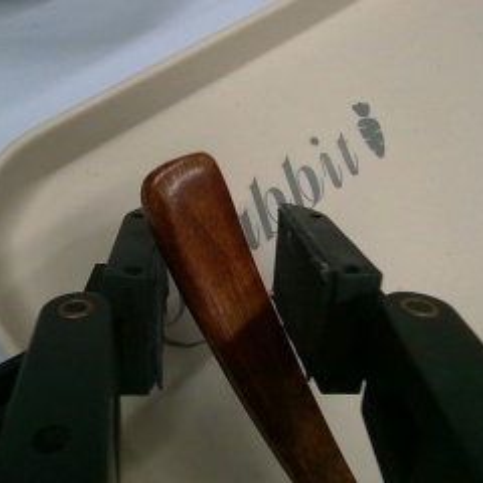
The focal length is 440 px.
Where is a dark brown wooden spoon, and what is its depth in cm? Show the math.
Location: (188, 206)
Endpoints: (209, 343), (276, 314)
Apparent size = √((276 - 209)² + (343 - 314)²) = 73 px
Physical size ≈ 1.4 cm
Depth = focal length · physical size / apparent size = 440 · 1.4 / 73 = 8.4 cm
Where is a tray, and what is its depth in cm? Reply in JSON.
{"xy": [469, 196], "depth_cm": 14.4}
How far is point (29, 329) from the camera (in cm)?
10.3
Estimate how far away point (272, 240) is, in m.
0.124
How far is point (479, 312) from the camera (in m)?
0.131
